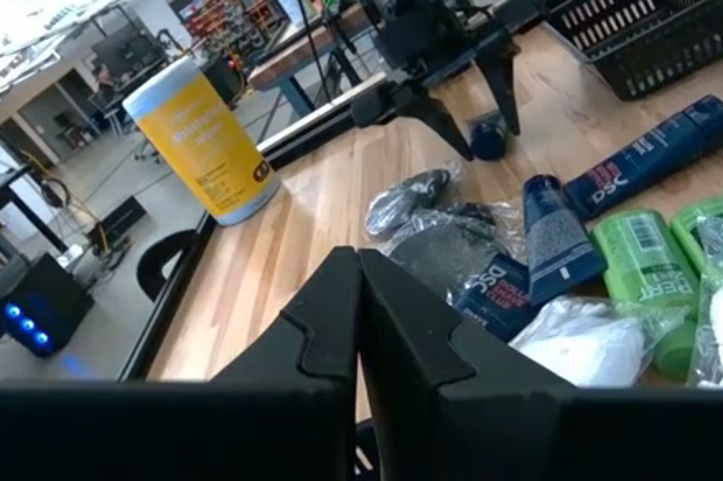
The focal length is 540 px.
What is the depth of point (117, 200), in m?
4.978
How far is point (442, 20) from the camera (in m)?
0.421
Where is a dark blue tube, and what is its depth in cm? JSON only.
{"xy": [700, 127], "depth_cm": 32.0}
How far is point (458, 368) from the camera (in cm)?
6.1
